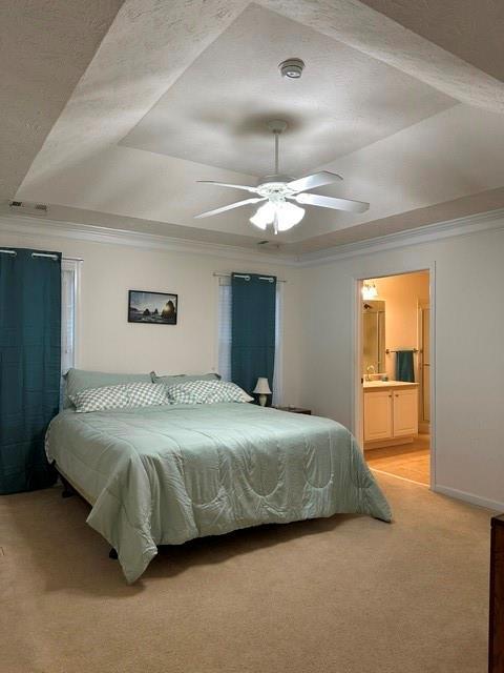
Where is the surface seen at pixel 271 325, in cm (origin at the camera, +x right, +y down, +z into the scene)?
(22, -13, 569)

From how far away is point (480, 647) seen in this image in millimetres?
2109

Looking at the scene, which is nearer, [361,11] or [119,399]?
[361,11]

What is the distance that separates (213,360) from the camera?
5379 millimetres

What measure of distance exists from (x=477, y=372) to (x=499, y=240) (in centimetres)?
108

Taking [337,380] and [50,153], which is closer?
[50,153]

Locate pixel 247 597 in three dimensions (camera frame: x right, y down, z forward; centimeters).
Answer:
(-2, 132, 251)

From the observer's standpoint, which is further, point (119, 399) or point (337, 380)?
point (337, 380)

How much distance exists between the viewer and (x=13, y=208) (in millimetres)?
4086

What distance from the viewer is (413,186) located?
377 centimetres

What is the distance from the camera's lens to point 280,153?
3709 millimetres

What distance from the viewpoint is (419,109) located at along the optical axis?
9.98ft

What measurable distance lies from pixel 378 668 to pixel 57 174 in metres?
3.64

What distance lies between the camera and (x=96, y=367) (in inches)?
185

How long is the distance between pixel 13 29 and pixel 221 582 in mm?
2650

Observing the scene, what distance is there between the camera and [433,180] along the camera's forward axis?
361 cm

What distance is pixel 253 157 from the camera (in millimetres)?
3801

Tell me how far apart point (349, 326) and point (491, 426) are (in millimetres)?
1848

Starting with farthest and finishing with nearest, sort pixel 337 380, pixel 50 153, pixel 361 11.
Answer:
1. pixel 337 380
2. pixel 50 153
3. pixel 361 11

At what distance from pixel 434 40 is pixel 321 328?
423 centimetres

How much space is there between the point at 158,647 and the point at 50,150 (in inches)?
112

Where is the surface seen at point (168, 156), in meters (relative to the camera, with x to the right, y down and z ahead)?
(-0.65, -1.40, 3.85)

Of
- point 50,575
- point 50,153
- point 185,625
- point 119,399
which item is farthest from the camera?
point 119,399
